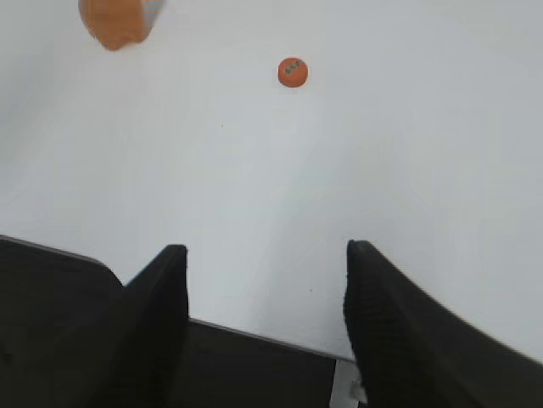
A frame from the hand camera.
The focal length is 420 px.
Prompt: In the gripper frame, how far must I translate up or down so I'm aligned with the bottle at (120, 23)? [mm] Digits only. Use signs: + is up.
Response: 51

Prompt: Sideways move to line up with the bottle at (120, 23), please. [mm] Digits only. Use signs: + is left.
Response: 135

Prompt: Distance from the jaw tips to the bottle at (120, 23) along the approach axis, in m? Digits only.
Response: 0.331

